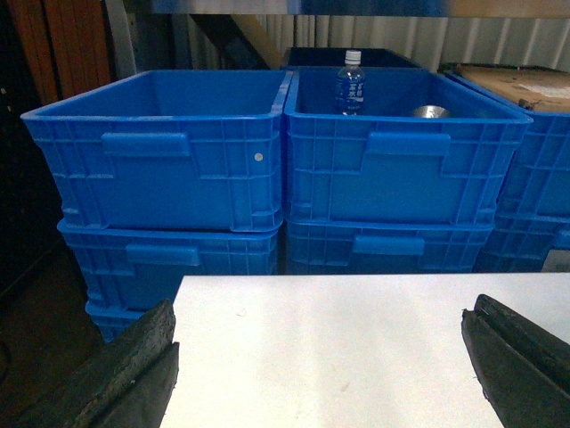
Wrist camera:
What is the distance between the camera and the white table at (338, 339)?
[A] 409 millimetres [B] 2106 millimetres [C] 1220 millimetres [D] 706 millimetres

[A] 409 millimetres

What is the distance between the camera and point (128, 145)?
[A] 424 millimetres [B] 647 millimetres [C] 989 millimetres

[A] 424 millimetres

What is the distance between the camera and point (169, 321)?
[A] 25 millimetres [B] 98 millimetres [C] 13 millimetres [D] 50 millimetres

[B] 98 millimetres

